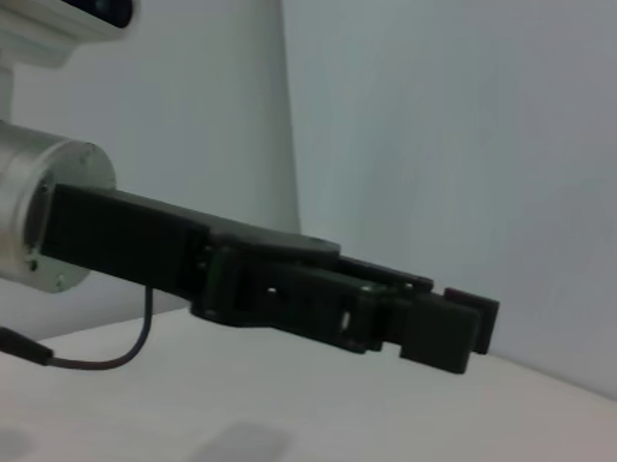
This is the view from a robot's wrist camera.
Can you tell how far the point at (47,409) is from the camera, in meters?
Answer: 0.570 m or so.
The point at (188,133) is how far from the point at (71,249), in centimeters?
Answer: approx 47.3 cm
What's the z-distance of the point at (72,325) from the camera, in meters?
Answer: Around 0.726 m.
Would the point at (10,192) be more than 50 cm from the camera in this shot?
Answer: no
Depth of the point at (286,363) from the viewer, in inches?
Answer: Somewhere near 25.2 in.
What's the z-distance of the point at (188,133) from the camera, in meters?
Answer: Close to 0.757 m.
